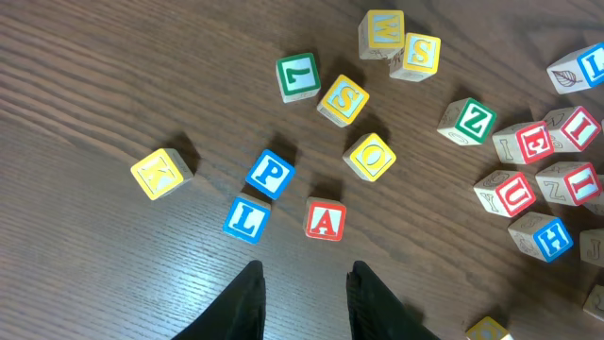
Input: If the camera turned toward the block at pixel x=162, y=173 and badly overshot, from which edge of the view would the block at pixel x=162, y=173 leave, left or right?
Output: Right
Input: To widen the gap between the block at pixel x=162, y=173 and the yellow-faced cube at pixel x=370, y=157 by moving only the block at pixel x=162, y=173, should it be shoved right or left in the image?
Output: Left
